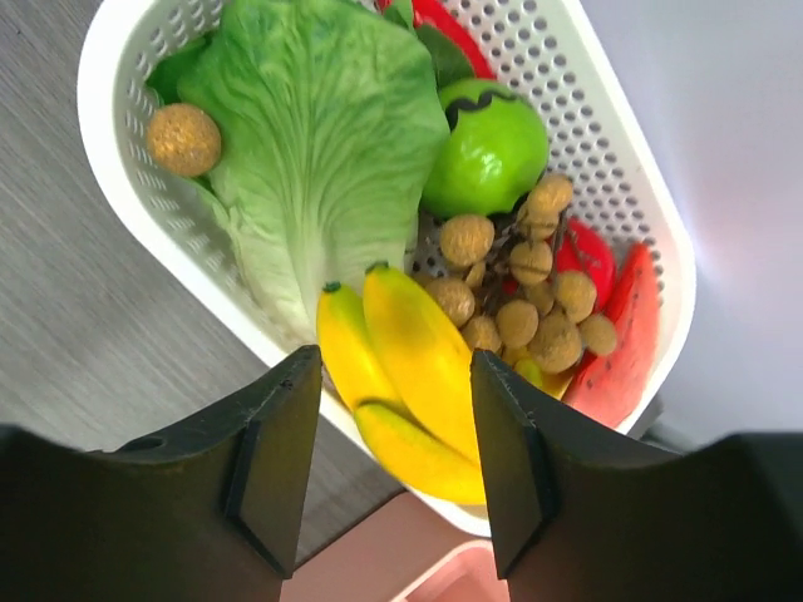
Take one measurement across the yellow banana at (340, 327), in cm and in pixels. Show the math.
Actual size ≈ 5.1 cm
Endpoints: (324, 288), (369, 397)
Apparent size = √((369 − 324)² + (397 − 288)²) = 118 px
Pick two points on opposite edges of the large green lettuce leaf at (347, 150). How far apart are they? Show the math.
Actual size ≈ 10.8 cm
Endpoints: (211, 186), (447, 125)
Apparent size = √((447 − 211)² + (186 − 125)²) = 244 px
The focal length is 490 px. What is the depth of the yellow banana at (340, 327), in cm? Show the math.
Depth = focal length × actual size ÷ apparent size = 490 × 5.1 ÷ 118 = 21.2 cm
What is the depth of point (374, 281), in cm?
19.4
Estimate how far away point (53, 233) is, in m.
0.25
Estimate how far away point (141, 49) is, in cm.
18.8
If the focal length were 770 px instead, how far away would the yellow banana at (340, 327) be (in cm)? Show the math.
Depth = focal length × actual size ÷ apparent size = 770 × 5.1 ÷ 118 = 33.3 cm
